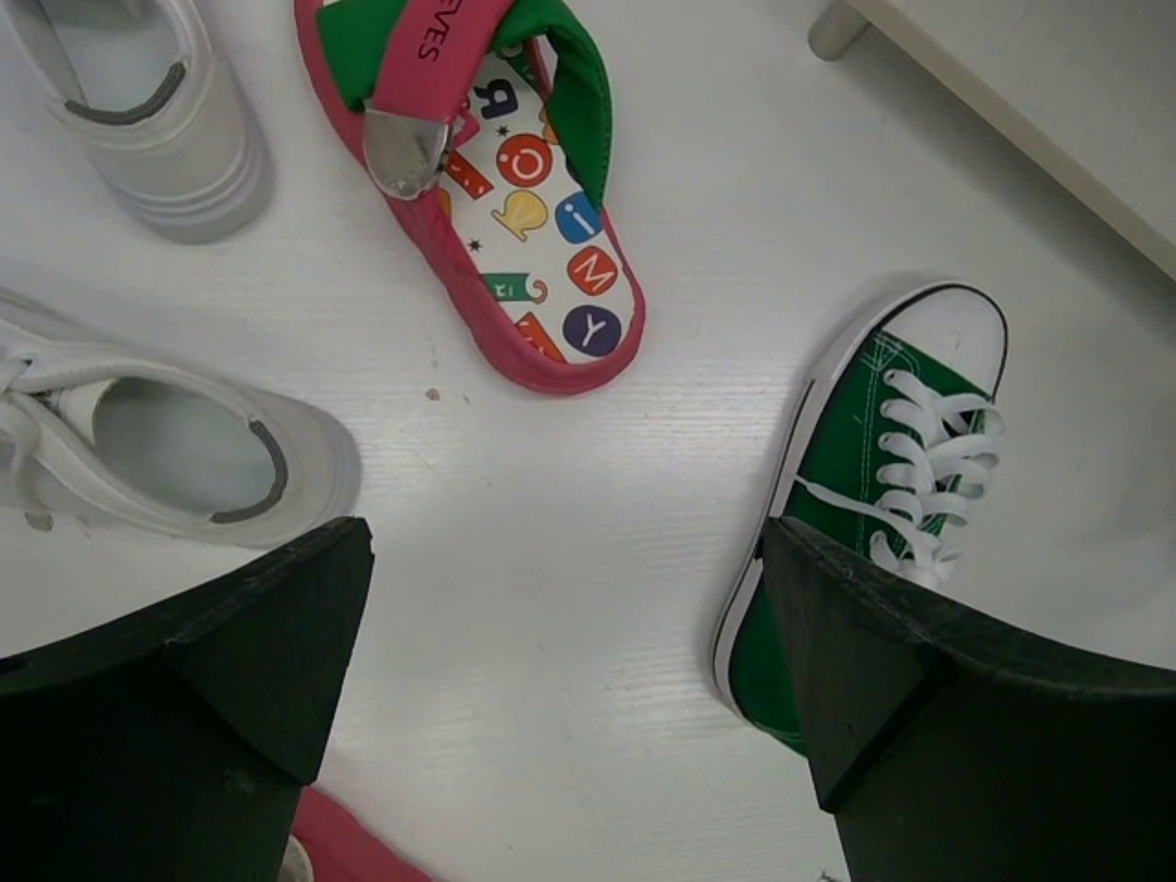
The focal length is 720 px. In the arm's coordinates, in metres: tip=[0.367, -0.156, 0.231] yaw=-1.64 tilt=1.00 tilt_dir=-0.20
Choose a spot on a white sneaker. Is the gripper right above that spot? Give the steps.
White sneaker: pixel (133, 72)
Going straight down, the gripper lands at: (498, 524)
Gap right in the image ≈ -0.171 m
Gap up in the image ≈ 0.210 m
Image right, in the arm's axes = (cos(yaw), sin(yaw)) = (cos(-1.64), sin(-1.64)) = (-0.069, -0.998)
Image up, in the arm's axes = (-sin(yaw), cos(yaw)) = (0.998, -0.069)
Move = gap right × image right + gap up × image up = -0.171 × (-0.069, -0.998) + 0.210 × (0.998, -0.069) = (0.221, 0.156) m
Target = tip + move = (0.367, -0.156) + (0.221, 0.156) = (0.588, 0.000) m
Distance to move = √(0.221² + 0.156²) = 0.271 m
Lined up (within 0.02 m)? 0.271 ≥ 0.02, so no
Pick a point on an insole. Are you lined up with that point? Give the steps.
Insole: pixel (544, 256)
Going straight down, the gripper lands at: (498, 524)
Gap right in the image ≈ 0.018 m
Gap up in the image ≈ 0.124 m
Image right, in the arm's axes = (cos(yaw), sin(yaw)) = (cos(-1.64), sin(-1.64)) = (-0.069, -0.998)
Image up, in the arm's axes = (-sin(yaw), cos(yaw)) = (0.998, -0.069)
Move = gap right × image right + gap up × image up = 0.018 × (-0.069, -0.998) + 0.124 × (0.998, -0.069) = (0.123, -0.027) m
Target = tip + move = (0.367, -0.156) + (0.123, -0.027) = (0.490, -0.183) m
Distance to move = √(0.123² + (-0.027)²) = 0.126 m
Lined up (within 0.02 m)? 0.126 ≥ 0.02, so no
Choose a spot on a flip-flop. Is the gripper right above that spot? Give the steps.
Flip-flop: pixel (484, 151)
Going straight down, the gripper lands at: (498, 524)
Gap right in the image ≈ -0.010 m
Gap up in the image ≈ 0.172 m
Image right, in the arm's axes = (cos(yaw), sin(yaw)) = (cos(-1.64), sin(-1.64)) = (-0.069, -0.998)
Image up, in the arm's axes = (-sin(yaw), cos(yaw)) = (0.998, -0.069)
Move = gap right × image right + gap up × image up = -0.010 × (-0.069, -0.998) + 0.172 × (0.998, -0.069) = (0.172, -0.002) m
Target = tip + move = (0.367, -0.156) + (0.172, -0.002) = (0.539, -0.158) m
Distance to move = √(0.172² + (-0.002)²) = 0.172 m
Lined up (within 0.02 m)? 0.172 ≥ 0.02, so no
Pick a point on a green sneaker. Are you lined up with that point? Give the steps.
Green sneaker: pixel (888, 458)
Going straight down, the gripper lands at: (498, 524)
Gap right in the image ≈ 0.183 m
Gap up in the image ≈ 0.030 m
Image right, in the arm's axes = (cos(yaw), sin(yaw)) = (cos(-1.64), sin(-1.64)) = (-0.069, -0.998)
Image up, in the arm's axes = (-sin(yaw), cos(yaw)) = (0.998, -0.069)
Move = gap right × image right + gap up × image up = 0.183 × (-0.069, -0.998) + 0.030 × (0.998, -0.069) = (0.017, -0.185) m
Target = tip + move = (0.367, -0.156) + (0.017, -0.185) = (0.384, -0.341) m
Distance to move = √(0.017² + (-0.185)²) = 0.186 m
Lined up (within 0.02 m)? 0.186 ≥ 0.02, so no
